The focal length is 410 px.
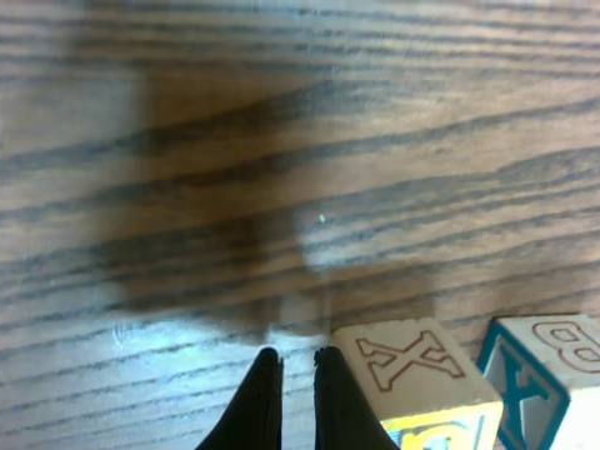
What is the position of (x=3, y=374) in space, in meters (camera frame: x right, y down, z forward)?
(-0.070, 0.035, 0.094)

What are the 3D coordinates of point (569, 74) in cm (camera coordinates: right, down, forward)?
(6.0, -3.4, 9.1)

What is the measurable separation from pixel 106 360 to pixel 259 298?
0.04 metres

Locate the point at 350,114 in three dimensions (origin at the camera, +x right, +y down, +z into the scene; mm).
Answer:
(11, -23, 86)

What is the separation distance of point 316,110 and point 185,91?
1.04 inches

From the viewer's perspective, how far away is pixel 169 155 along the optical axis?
3.23 inches

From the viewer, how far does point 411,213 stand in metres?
0.10

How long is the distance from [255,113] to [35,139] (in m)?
0.04

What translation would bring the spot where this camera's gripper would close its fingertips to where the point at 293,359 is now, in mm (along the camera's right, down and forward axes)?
(1, 2, 13)

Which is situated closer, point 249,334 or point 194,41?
point 194,41

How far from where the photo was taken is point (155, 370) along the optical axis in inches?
4.00

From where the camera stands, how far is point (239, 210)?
0.09m

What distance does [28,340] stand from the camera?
0.09 m

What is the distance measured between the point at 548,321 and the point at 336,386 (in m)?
0.08

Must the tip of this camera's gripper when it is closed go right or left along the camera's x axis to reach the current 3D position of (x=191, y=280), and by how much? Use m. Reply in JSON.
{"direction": "left", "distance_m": 0.023}

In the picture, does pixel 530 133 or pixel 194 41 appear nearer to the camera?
pixel 194 41

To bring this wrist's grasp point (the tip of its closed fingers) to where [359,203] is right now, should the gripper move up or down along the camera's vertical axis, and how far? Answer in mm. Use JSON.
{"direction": "up", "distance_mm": 39}

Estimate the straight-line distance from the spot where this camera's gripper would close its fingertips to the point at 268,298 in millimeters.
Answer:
17

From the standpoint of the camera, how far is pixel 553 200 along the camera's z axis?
0.340 feet

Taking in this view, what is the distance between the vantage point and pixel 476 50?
8.5 centimetres

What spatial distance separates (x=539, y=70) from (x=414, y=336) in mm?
68

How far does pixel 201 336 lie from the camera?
0.328 ft

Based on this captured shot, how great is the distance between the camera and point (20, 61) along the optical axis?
7.1cm
